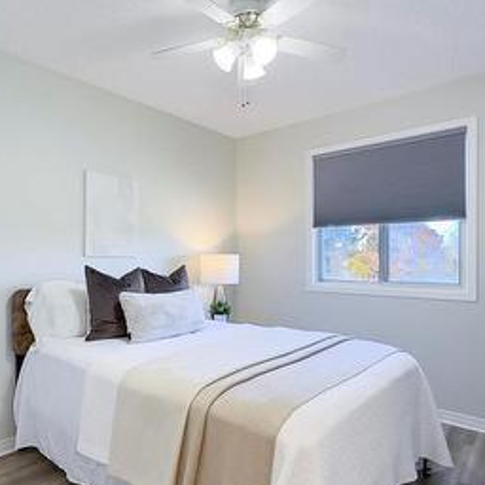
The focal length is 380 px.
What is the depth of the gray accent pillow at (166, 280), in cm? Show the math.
Endpoints: (143, 282), (188, 277)
Physical size ≈ 31.6 cm
Size in the image = √((188 − 143)² + (282 − 277)²) = 45 px
Depth = focal length × physical size ÷ size in the image = 380 × 31.6 ÷ 45 = 266.8 cm
